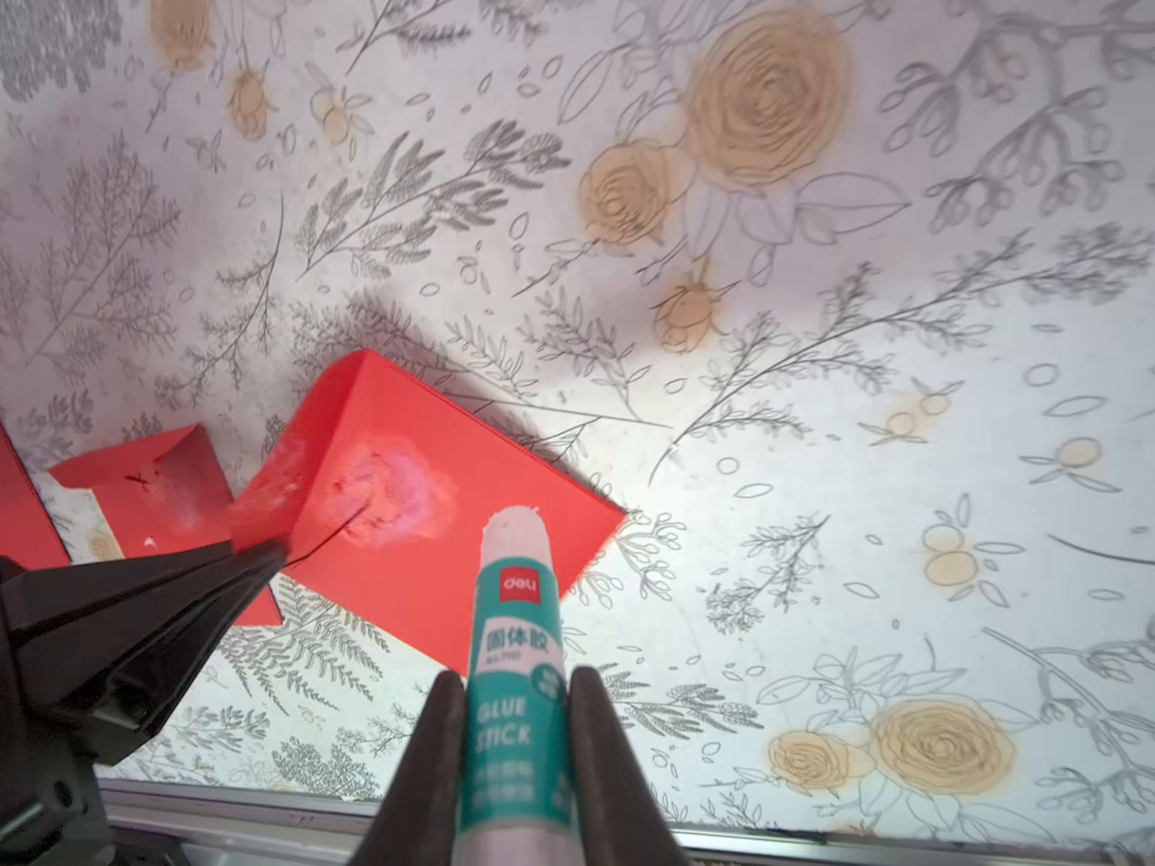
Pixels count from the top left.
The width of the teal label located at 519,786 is 1.7 cm.
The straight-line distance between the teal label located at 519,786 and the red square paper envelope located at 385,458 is 14.5 cm.
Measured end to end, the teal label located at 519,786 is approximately 4.7 cm.
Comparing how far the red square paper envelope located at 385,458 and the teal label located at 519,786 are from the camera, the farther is the red square paper envelope.
